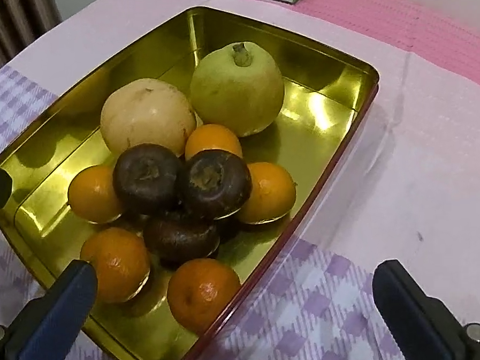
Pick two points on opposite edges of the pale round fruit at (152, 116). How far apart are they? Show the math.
Actual size ≈ 6.2 cm
Opposite edges: (100, 115), (195, 117)
Size in pixels = sqrt((195 - 100)^2 + (117 - 115)^2) = 95 px
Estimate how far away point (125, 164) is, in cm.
17.6
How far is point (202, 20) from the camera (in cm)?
27.3
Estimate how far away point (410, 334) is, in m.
0.068
